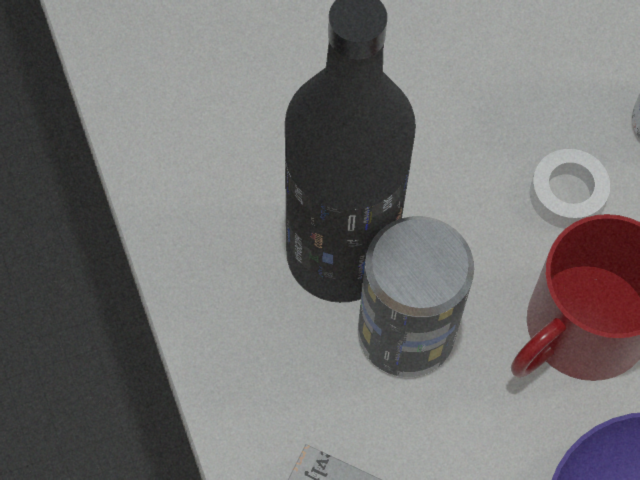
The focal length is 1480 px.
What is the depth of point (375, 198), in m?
0.866
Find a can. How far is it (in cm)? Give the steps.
Pixel: (413, 295)
Edge pixels: (363, 282), (463, 311)
Apparent size = √((463 - 363)² + (311 - 282)²) = 104 px
Real size ≈ 6.4 cm
Depth = focal length · real size / apparent size = 1480 · 6.4 / 104 = 91.1 cm
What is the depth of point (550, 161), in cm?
103.5
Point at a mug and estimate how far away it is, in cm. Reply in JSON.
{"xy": [589, 295], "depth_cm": 101.1}
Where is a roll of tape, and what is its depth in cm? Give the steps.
Pixel: (576, 168)
Edge pixels: (531, 201), (606, 171)
Apparent size = √((606 - 531)² + (201 - 171)²) = 81 px
Real size ≈ 5.6 cm
Depth = focal length · real size / apparent size = 1480 · 5.6 / 81 = 102.3 cm
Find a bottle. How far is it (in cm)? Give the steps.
Pixel: (345, 155)
Edge pixels: (285, 151), (412, 151)
Apparent size = 412 - 285 = 127 px
Real size ≈ 7.3 cm
Depth = focal length · real size / apparent size = 1480 · 7.3 / 127 = 85.1 cm
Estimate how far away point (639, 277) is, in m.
0.995
